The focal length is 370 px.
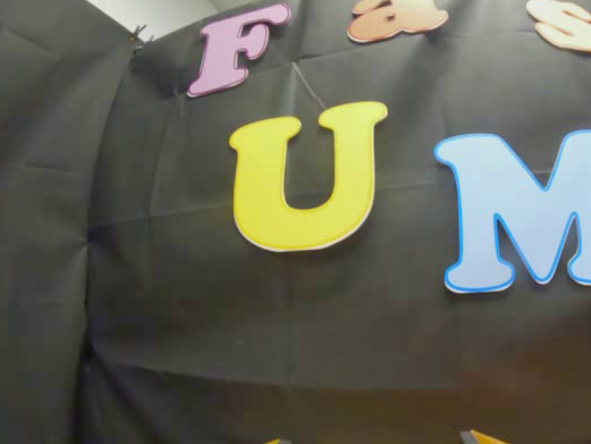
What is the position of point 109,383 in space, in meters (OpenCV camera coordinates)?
(-0.472, 0.401, 0.710)

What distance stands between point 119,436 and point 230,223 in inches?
26.82

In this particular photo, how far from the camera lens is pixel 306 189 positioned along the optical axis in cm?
64.8

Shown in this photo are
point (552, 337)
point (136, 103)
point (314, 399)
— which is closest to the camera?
point (552, 337)

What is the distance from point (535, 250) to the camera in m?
0.461

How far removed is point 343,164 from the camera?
2.006 feet

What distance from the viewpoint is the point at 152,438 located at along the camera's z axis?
25.99 inches

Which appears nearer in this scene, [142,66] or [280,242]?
[280,242]

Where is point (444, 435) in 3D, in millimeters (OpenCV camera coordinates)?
(235, 401, 467)

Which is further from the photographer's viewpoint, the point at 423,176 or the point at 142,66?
the point at 142,66

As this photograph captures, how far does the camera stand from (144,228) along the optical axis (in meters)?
0.741

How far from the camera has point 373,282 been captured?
54.8 cm

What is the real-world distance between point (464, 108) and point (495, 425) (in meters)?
0.626

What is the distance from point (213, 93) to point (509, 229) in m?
0.712

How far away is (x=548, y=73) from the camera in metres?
0.510

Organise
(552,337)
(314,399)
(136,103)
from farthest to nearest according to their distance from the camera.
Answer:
(136,103) → (314,399) → (552,337)

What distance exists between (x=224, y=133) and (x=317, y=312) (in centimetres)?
46.5

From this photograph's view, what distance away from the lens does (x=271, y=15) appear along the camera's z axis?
0.863 metres

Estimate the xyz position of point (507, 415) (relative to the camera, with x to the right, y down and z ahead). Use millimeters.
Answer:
(336, 352, 435)

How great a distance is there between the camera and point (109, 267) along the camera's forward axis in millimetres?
758

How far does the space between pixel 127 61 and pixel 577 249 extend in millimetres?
1385

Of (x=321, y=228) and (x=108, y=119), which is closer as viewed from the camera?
(x=321, y=228)

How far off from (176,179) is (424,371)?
650 mm
